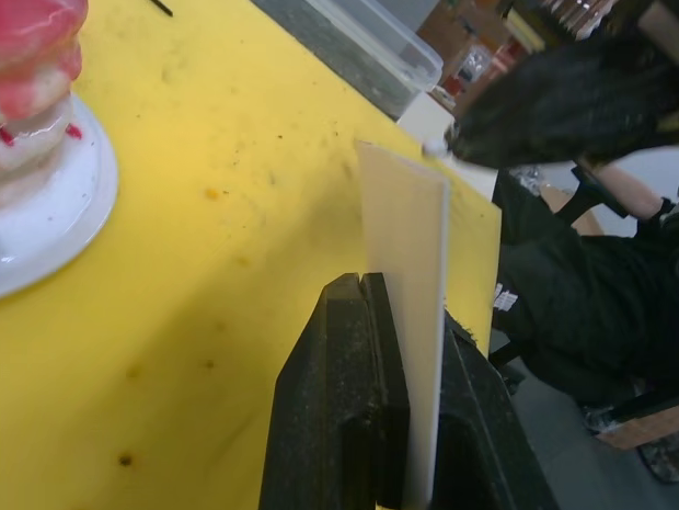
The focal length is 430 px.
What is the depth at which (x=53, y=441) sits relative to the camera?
3.72 inches

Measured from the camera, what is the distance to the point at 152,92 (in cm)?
19.6

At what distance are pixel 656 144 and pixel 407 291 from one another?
12.5 cm

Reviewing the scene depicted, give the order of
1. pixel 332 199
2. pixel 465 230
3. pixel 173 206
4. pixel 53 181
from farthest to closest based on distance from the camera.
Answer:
pixel 465 230, pixel 332 199, pixel 173 206, pixel 53 181

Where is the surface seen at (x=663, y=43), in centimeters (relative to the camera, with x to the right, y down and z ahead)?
(9.3, -6.1, 12.3)

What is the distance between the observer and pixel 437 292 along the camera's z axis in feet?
0.182

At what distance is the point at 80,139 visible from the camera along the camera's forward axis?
0.459ft

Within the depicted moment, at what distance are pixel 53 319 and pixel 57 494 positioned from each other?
4.4cm

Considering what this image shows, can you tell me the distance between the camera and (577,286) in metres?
0.882

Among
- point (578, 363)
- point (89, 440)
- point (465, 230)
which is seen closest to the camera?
point (89, 440)

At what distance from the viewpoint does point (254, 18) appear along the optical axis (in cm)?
31.6

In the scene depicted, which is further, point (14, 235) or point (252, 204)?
point (252, 204)

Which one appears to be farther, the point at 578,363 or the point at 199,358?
the point at 578,363

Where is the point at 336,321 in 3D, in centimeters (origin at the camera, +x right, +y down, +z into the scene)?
(0.0, 1.1, 7.2)

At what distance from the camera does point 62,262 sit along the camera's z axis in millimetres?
114

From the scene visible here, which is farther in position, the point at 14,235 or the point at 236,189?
the point at 236,189

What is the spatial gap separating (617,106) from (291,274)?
12.1 centimetres

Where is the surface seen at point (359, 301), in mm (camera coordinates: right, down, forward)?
(4, 8, 77)

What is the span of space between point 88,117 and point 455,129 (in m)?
0.123

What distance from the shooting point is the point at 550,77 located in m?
0.112

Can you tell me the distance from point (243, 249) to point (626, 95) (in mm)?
134

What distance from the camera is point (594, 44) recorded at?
4.73 inches

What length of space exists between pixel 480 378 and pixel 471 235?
0.809 feet
